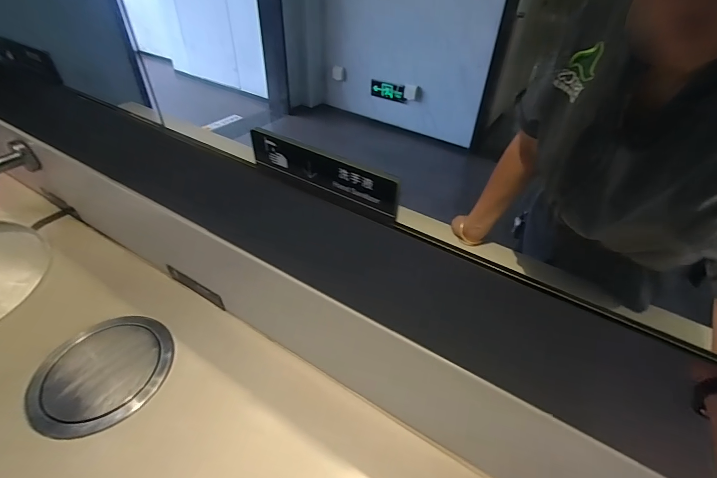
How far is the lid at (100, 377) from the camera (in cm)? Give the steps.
Edge pixels: (27, 420), (171, 336)
True size ≈ 26.7 cm
Size in pixels = √((171 − 27)² + (420 − 336)²) = 167 px
Focal length ≈ 370 px
Distance from the camera = focal length × true size ÷ size in pixels = 370 × 26.7 ÷ 167 = 59.2 cm
